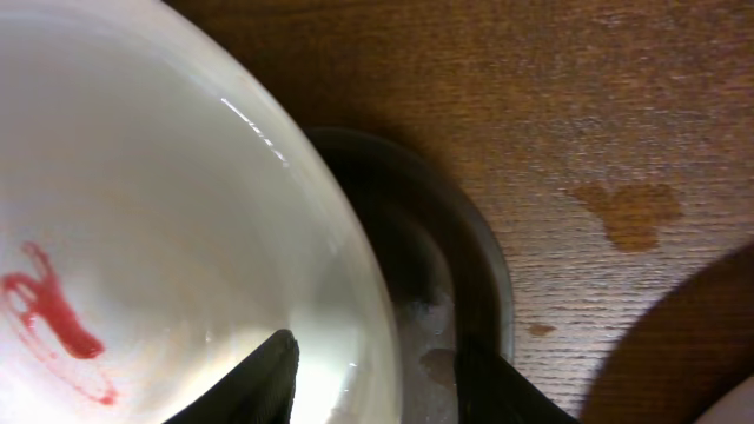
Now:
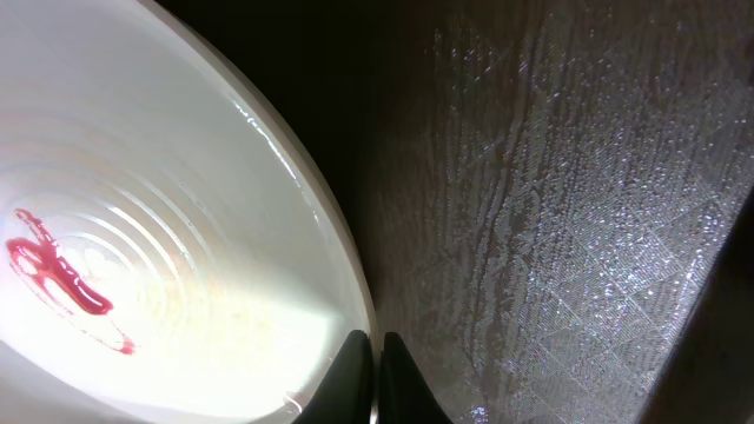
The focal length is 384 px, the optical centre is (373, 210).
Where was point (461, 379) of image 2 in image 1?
out of view
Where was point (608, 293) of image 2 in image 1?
out of view
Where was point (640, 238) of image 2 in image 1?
out of view
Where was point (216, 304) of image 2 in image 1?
out of view
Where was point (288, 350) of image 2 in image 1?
out of view
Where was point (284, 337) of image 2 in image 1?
out of view
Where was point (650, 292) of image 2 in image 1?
out of view
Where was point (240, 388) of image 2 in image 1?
out of view
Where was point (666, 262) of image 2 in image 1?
out of view
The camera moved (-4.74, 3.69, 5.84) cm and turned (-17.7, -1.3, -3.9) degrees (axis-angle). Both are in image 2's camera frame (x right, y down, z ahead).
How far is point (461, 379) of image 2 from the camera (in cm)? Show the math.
In image 1: out of view, so can't triangulate
Depth ≈ 11.7 cm
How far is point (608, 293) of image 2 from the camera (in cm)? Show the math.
In image 1: out of view, so can't triangulate
Depth ≈ 9.5 cm
